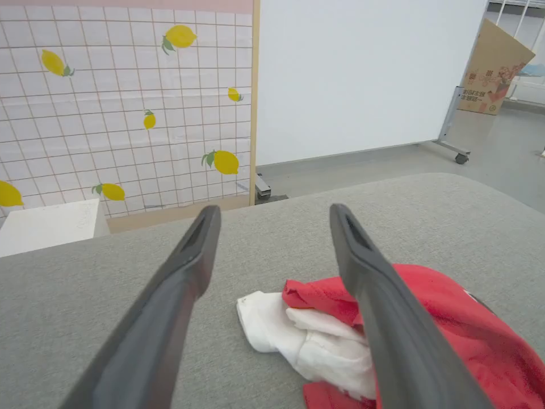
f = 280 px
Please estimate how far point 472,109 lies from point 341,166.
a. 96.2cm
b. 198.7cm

b. 198.7cm

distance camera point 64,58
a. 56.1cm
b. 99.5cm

a. 56.1cm

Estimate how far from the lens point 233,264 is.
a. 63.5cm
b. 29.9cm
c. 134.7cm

b. 29.9cm

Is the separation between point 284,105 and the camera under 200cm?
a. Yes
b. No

a. Yes

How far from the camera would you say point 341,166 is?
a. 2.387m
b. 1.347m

b. 1.347m

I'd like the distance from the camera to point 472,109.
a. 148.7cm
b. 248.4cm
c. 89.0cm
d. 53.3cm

b. 248.4cm

